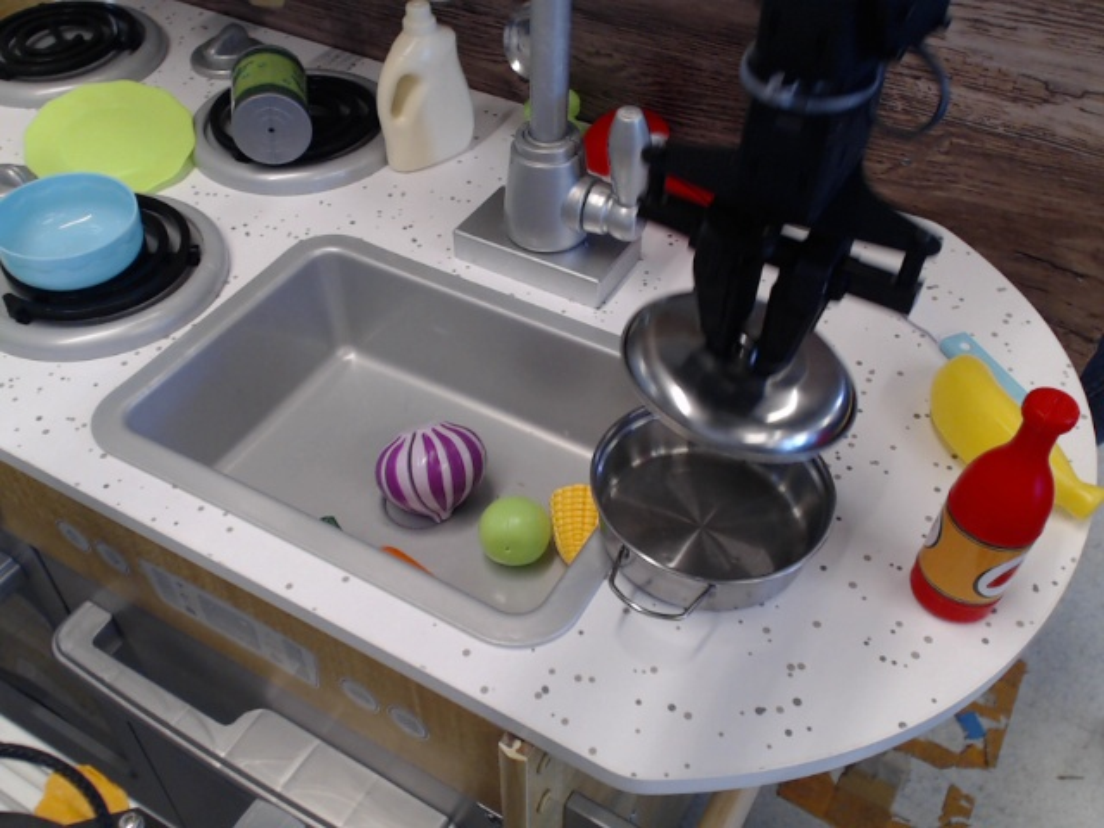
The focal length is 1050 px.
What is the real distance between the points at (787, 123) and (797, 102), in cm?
1.5
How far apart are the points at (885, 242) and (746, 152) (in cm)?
5.2
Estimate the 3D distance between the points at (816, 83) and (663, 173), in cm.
7.5
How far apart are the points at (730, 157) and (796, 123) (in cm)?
4.8
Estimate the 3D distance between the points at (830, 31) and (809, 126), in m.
0.031
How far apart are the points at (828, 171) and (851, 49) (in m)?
0.041
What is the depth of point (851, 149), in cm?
33.4
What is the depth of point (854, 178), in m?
0.349
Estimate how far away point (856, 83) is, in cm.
30.4
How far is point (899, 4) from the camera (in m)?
0.279
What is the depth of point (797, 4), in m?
0.288
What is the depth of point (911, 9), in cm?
28.6
